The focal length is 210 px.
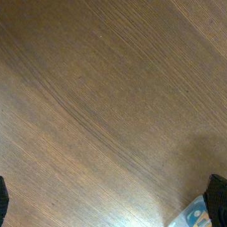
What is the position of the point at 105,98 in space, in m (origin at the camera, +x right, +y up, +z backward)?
(-0.016, 0.028, -0.374)

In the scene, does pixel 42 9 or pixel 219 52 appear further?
pixel 219 52

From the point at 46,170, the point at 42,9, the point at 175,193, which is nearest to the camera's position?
the point at 42,9

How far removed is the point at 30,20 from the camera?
34.9cm

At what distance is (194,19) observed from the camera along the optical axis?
37.3 cm

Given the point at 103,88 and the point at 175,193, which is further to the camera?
the point at 175,193

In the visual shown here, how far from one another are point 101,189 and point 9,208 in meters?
0.178

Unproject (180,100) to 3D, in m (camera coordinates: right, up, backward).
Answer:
(0.124, 0.024, -0.385)

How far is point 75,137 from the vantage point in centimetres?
37.7

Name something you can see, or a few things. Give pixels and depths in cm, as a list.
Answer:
- blue label (193, 216): 38.7 cm

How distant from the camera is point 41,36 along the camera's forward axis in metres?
0.353

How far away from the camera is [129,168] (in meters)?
0.392

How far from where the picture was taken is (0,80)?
1.165ft

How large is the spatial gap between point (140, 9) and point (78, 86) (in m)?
0.177

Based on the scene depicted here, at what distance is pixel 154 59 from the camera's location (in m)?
0.374

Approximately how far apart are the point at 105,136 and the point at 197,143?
17.9 cm

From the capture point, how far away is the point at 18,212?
0.385m

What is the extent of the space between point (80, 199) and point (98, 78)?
233 mm
